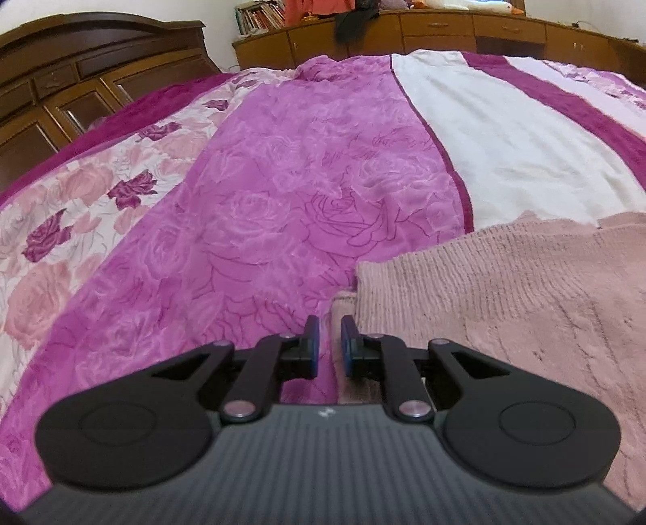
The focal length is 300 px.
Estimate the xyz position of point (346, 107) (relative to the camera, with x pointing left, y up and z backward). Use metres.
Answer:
(-0.037, 0.282, -0.548)

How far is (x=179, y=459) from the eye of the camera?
0.133 feet

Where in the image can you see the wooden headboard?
(72, 72)

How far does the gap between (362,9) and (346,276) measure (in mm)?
2159

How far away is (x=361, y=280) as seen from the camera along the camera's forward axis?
19.9 cm

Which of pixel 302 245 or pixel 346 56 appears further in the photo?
pixel 346 56

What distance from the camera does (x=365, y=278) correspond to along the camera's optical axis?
0.654 ft

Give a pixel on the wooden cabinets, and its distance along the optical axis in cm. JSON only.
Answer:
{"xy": [444, 28], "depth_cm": 156.0}

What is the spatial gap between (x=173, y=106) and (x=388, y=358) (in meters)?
0.914

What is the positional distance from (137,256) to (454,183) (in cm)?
34.9

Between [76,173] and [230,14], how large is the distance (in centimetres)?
218.9

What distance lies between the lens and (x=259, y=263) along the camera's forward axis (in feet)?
0.761

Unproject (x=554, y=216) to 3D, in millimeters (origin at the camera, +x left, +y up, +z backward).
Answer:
(-213, 31, -222)

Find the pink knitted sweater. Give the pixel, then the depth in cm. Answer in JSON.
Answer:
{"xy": [504, 291], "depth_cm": 17.6}

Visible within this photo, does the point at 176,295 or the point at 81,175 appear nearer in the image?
the point at 176,295

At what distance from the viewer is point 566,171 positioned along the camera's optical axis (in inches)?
10.62

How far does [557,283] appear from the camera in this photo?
0.549 feet

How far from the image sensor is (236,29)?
1.816 metres

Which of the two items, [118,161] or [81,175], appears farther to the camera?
[118,161]

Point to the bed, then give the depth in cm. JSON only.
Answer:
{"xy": [306, 194], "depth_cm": 31.2}

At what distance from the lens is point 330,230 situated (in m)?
0.268
